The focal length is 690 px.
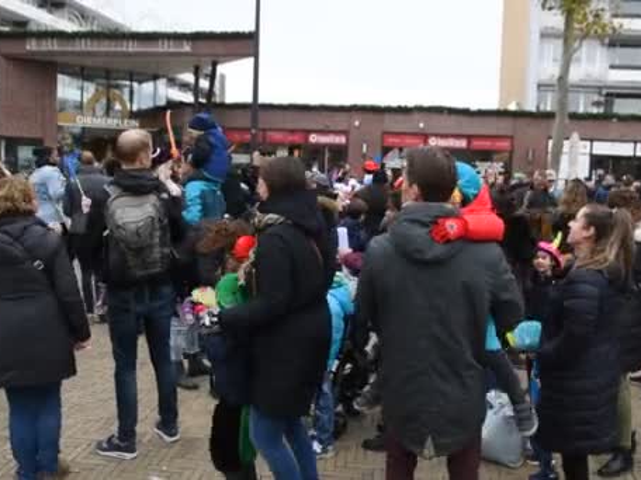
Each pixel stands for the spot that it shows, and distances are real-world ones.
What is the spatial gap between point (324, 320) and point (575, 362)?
1.23 meters

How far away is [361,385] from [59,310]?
2274 millimetres

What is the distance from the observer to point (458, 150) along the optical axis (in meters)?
29.6

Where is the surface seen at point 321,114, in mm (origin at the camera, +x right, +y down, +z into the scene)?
(41, -5472, 29957)

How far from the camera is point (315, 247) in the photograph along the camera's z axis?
125 inches

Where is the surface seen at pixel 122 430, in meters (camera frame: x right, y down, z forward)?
(-1.25, 1.21, 4.45)

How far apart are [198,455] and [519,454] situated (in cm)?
208

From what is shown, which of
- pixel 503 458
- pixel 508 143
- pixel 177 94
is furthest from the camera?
pixel 177 94

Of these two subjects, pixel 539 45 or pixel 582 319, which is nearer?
pixel 582 319

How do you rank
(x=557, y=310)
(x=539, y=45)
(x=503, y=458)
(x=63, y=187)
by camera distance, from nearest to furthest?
(x=557, y=310)
(x=503, y=458)
(x=63, y=187)
(x=539, y=45)

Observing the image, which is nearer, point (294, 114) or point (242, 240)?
point (242, 240)

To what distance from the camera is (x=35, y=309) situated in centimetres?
381

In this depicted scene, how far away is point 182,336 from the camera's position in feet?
19.6

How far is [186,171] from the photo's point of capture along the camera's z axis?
6690 millimetres

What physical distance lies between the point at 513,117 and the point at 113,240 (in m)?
27.4

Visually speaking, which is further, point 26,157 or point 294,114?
point 294,114

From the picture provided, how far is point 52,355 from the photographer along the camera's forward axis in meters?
3.82

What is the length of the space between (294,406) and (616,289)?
1651 millimetres

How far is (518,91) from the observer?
139ft

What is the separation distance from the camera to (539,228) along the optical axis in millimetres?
6312

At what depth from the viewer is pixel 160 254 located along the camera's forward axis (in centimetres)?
422

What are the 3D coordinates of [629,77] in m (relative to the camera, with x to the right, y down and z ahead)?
(17.57, -9.25, 38.21)

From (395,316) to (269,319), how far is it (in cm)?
61
